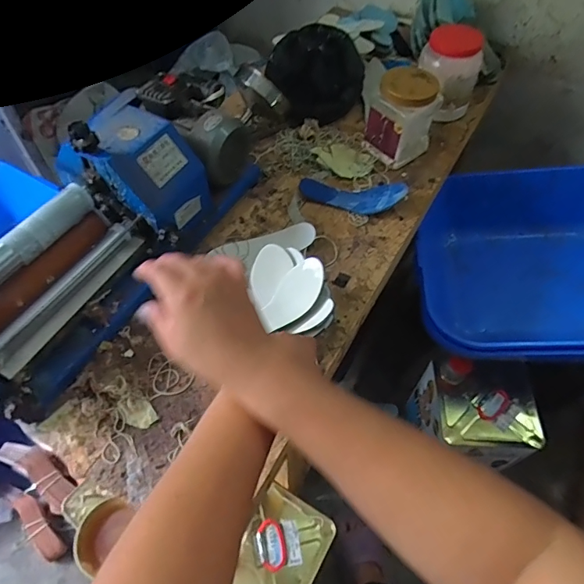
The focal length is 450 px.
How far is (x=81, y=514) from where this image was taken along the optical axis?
3.086ft

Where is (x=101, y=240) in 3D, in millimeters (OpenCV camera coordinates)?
(-321, -88, 756)

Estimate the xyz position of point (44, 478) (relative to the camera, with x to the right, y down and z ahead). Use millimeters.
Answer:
(-624, 469, 1128)

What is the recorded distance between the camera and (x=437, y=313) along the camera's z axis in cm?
106.5

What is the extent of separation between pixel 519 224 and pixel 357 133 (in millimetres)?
541

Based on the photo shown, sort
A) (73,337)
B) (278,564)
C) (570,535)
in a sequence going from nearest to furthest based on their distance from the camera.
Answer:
(570,535), (73,337), (278,564)

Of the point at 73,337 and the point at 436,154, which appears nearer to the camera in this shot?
the point at 73,337

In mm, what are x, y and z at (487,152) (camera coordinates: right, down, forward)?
(759, -541, 1738)

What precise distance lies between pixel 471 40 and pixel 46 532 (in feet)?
5.402

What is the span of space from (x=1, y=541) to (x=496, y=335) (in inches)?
57.34

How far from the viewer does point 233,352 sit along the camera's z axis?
0.332m

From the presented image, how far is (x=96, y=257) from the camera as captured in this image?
0.739 meters

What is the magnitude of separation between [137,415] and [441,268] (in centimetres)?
84.8

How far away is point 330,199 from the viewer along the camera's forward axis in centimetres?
98.7

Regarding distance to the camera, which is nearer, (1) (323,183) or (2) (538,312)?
(1) (323,183)

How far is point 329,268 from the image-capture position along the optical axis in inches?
34.82

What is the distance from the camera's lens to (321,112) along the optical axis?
112.3 centimetres

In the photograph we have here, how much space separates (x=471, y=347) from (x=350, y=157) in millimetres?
520

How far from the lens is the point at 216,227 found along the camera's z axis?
0.944 meters

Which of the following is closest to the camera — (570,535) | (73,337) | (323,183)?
(570,535)

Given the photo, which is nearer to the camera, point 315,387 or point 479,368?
point 315,387

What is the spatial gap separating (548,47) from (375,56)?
0.503m

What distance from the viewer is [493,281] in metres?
1.258
